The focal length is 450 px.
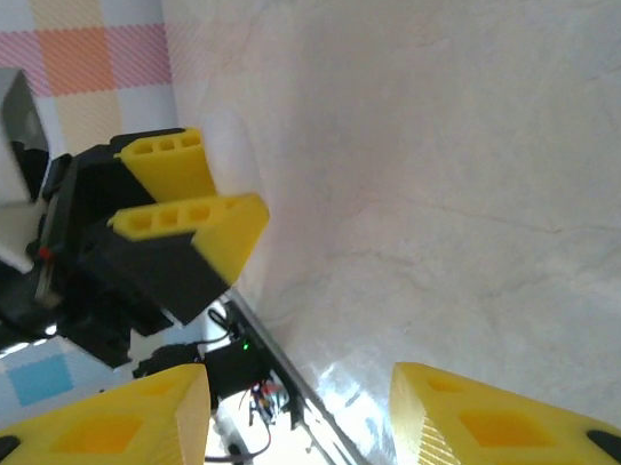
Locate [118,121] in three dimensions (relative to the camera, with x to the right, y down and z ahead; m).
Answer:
(-0.297, -0.171, 0.674)

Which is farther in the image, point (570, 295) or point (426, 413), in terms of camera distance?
point (570, 295)

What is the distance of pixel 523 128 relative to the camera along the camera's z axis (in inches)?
7.16

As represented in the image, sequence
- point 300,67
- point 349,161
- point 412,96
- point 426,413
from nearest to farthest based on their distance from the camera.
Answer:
point 426,413 < point 412,96 < point 349,161 < point 300,67

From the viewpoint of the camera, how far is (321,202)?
1.119ft

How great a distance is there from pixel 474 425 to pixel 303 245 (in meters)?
0.318

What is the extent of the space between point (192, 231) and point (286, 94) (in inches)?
7.90

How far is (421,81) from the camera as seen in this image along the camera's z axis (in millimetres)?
223

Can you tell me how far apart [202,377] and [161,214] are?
11.2cm

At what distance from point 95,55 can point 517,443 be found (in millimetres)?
710

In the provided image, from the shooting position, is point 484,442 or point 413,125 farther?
point 413,125

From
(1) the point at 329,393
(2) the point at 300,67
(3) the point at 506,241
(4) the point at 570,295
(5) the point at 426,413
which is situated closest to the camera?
(5) the point at 426,413

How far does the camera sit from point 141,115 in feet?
2.257

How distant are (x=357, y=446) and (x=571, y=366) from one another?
25.1cm

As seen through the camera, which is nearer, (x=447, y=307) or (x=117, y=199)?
(x=117, y=199)

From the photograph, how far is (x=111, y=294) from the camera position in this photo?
0.627ft

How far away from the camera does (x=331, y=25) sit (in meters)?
0.274

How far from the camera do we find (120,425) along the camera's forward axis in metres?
0.071

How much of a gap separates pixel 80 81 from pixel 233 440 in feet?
2.198

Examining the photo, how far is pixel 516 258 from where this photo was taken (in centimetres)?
20.1

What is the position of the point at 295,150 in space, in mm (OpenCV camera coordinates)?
(-12, -66, 357)

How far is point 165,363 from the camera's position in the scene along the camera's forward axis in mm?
520

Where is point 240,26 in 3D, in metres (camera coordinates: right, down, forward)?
(-0.062, -0.182, 0.389)
